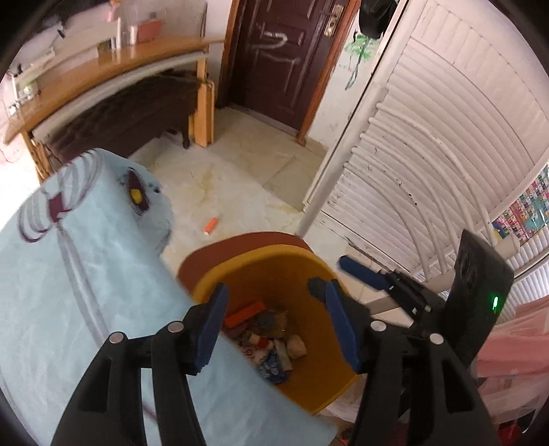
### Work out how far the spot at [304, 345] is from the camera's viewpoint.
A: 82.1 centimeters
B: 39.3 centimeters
B

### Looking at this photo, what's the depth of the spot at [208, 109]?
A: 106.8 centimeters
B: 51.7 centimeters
A

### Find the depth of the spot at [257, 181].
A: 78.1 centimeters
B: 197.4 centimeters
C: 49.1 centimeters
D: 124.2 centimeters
D

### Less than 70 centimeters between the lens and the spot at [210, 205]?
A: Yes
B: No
B

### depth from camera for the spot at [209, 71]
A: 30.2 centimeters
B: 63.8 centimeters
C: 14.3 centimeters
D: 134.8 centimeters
D

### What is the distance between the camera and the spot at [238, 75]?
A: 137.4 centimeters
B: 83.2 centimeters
A

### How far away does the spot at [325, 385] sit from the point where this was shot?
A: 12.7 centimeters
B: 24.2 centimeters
B

